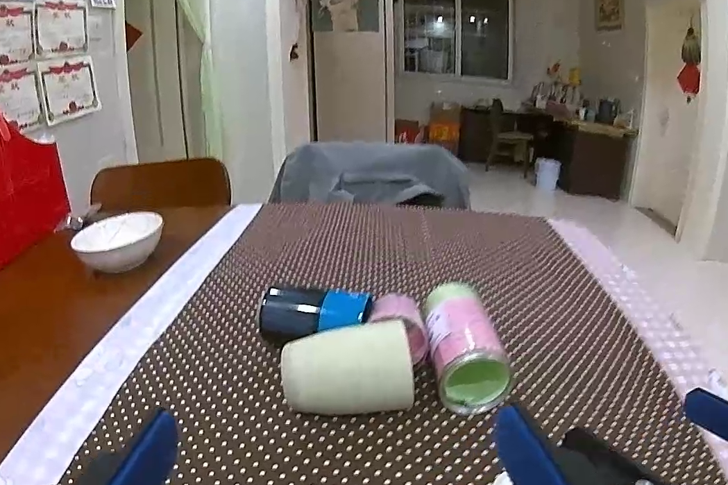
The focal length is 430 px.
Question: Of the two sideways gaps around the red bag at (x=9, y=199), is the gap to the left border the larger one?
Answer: no

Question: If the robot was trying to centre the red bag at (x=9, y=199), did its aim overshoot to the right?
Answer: yes

